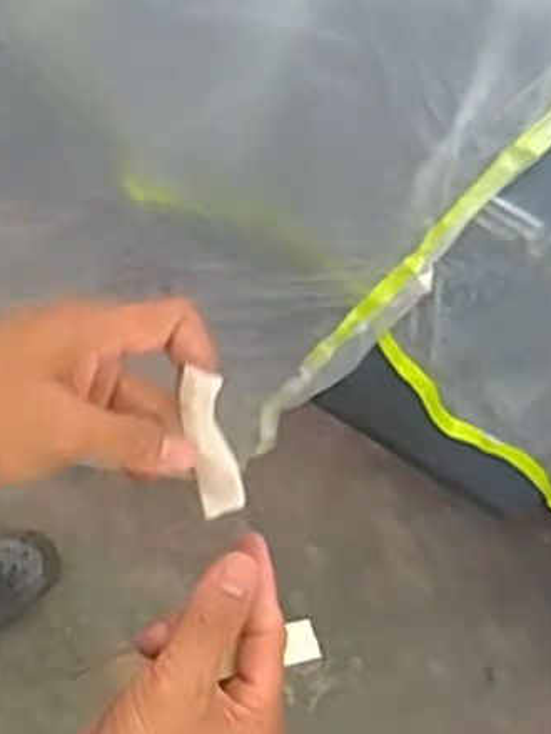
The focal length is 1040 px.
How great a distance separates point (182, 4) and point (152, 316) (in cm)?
34.6

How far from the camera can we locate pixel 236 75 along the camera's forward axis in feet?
2.409

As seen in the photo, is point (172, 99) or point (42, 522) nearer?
point (172, 99)

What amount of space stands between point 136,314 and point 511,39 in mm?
378

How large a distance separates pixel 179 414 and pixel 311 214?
416mm

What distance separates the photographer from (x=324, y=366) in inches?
38.07

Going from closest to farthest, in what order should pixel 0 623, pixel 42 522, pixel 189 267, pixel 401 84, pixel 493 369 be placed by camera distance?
pixel 401 84 < pixel 493 369 < pixel 189 267 < pixel 0 623 < pixel 42 522

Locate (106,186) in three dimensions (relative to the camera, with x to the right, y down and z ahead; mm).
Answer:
(-139, -146, 849)

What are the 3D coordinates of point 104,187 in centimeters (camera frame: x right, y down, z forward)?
(-14.1, -14.5, 85.1)

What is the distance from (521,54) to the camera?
679 mm

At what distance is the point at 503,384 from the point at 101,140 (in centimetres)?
36.3

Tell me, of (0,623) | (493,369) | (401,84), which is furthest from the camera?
(0,623)

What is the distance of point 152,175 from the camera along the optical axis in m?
0.833

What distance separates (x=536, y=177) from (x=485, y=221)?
54 millimetres

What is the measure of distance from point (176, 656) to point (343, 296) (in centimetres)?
51.4

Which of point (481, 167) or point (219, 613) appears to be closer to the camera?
point (219, 613)

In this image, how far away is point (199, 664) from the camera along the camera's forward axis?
1.298 feet

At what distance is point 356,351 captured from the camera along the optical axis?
92.3 cm

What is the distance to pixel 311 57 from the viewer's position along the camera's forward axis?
708mm

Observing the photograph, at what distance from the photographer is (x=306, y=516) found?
140.0 cm

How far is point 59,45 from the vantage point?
733mm

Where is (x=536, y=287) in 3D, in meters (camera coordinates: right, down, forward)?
(0.189, -0.056, 0.774)

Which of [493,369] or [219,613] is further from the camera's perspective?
[493,369]
